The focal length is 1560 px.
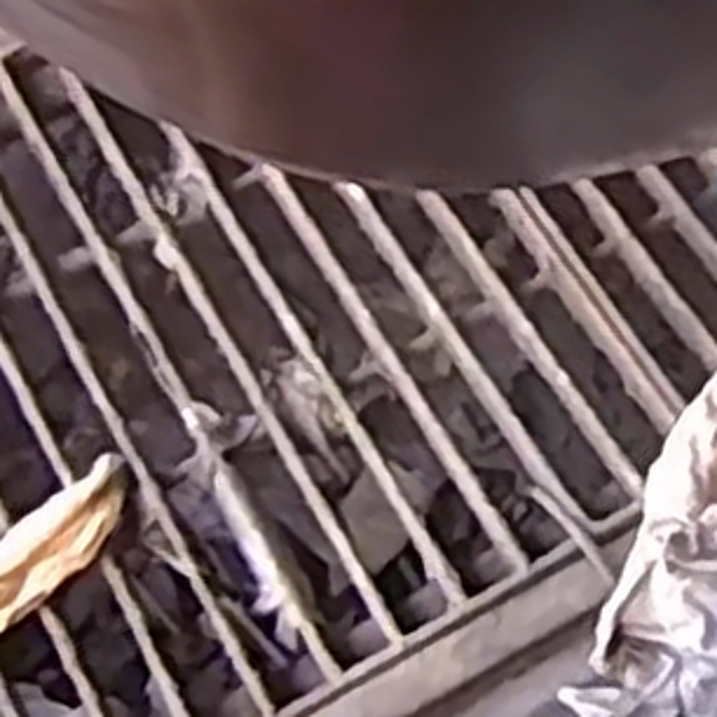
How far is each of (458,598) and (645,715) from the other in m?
0.129

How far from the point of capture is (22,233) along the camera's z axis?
3.604ft

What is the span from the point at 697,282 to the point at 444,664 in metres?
0.303

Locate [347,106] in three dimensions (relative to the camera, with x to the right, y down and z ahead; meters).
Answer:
(-0.005, -0.121, 0.752)

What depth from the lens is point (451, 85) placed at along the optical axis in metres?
0.738

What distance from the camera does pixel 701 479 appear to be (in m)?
0.879

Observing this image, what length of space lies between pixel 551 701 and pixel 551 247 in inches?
11.62

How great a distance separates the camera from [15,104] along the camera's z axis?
1138 mm

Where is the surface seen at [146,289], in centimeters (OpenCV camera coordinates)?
(-14.1, -4.7, 106.4)

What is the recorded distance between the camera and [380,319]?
1047mm

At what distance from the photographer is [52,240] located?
1.099 metres

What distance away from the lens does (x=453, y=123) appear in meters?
0.746

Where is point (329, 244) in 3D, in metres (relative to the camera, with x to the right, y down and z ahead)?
(-0.019, -0.076, 1.056)

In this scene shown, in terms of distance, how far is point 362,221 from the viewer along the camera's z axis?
41.32 inches

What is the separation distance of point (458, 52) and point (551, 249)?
0.306m

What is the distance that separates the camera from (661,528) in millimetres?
868

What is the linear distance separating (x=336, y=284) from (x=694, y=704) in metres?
0.363
